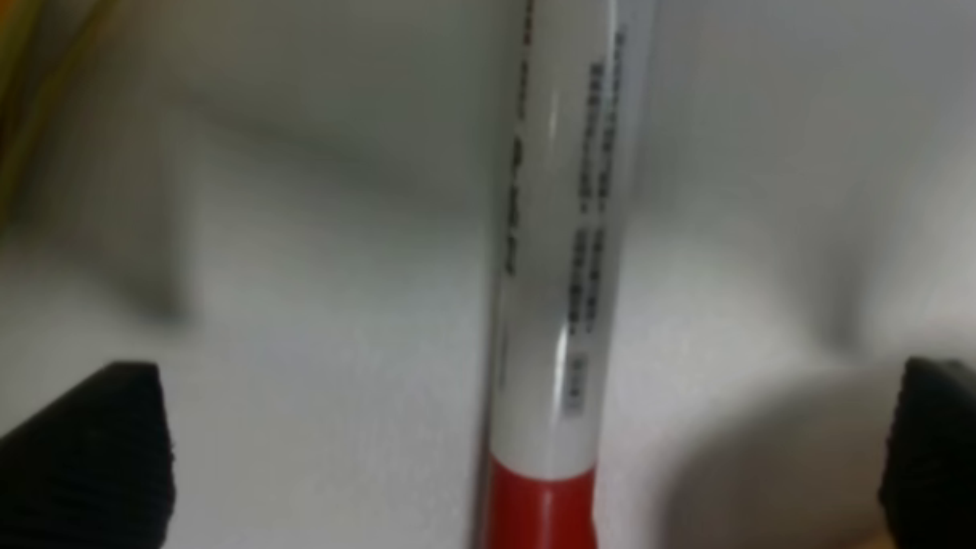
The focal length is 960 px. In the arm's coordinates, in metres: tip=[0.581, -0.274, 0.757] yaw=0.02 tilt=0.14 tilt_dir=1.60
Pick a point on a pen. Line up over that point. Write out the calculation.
Pen: at (570, 204)
Going straight down, the gripper lands at: (546, 399)
Error right in the image ≈ 0.004 m
Error up in the image ≈ 0.028 m
Image right, in the arm's axes = (cos(yaw), sin(yaw)) = (cos(0.02), sin(0.02)) = (1.000, 0.020)
Image up, in the arm's axes = (-sin(yaw), cos(yaw)) = (-0.020, 1.000)
Move = error right × image right + error up × image up = 0.004 × (1.000, 0.020) + 0.028 × (-0.020, 1.000) = (0.003, 0.028) m
New position = tip + move = (0.581, -0.274) + (0.003, 0.028) = (0.584, -0.246) m
Distance to move = √(0.003² + 0.028²) = 0.028 m
Already lined up (within 0.02 m)? 0.028 ≥ 0.02, so no
